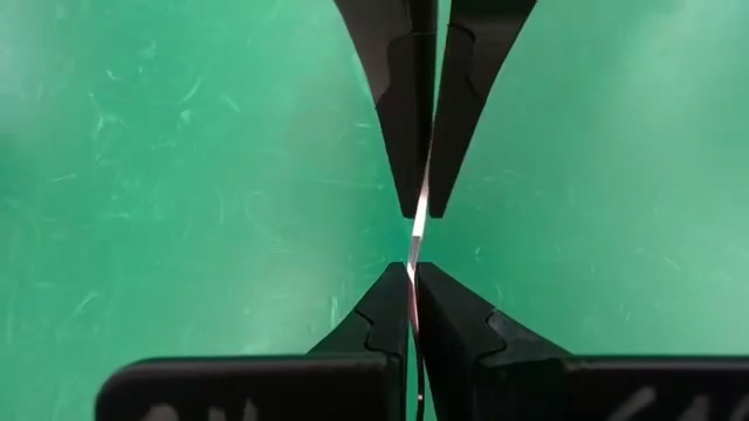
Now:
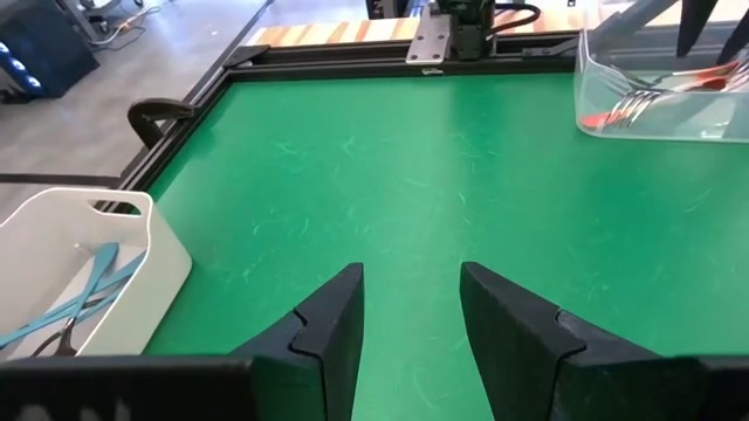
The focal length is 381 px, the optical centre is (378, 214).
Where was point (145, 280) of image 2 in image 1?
out of view
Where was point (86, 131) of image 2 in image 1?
out of view
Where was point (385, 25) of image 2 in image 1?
out of view
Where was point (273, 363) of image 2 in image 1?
on the gripper
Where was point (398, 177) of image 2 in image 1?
out of view
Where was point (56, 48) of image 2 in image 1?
out of view
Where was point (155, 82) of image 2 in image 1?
out of view
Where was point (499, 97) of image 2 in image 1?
out of view
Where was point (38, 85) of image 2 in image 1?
out of view
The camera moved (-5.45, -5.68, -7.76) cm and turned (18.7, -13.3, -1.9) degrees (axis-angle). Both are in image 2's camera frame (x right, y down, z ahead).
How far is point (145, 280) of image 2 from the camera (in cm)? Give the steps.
In image 1: out of view, so can't triangulate
Depth by eye ≈ 30.2 cm
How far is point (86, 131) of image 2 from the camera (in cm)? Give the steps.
In image 1: out of view, so can't triangulate
Depth by eye ≈ 228.7 cm
